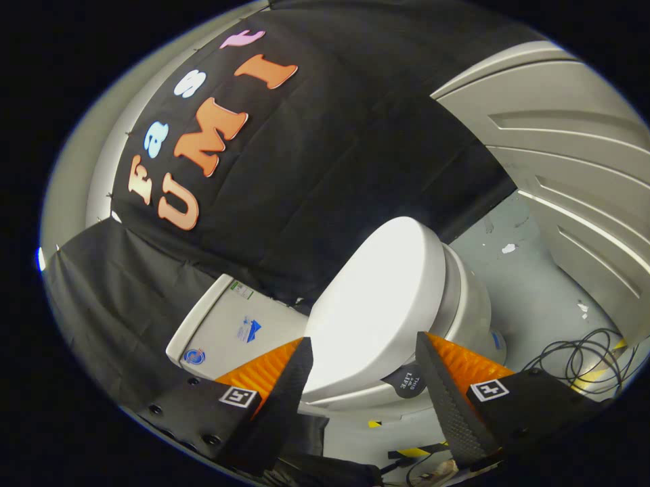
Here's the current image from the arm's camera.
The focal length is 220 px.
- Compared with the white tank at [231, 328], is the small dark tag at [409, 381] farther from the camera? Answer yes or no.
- No
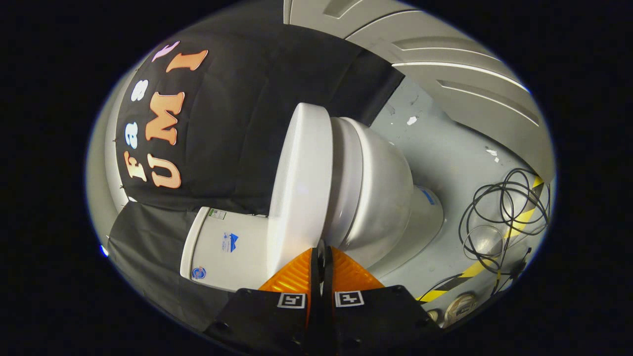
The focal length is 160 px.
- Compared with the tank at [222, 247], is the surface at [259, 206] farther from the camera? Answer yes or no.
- Yes
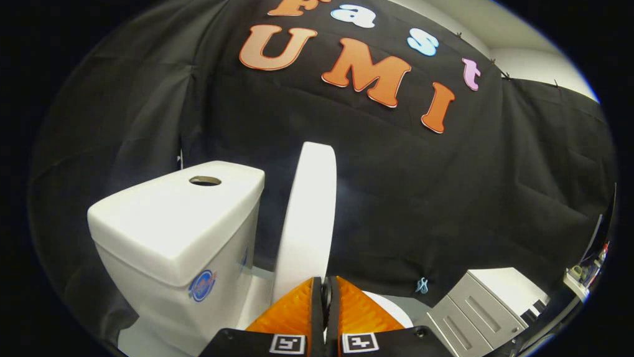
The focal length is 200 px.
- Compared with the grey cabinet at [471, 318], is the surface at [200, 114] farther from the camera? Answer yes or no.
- Yes
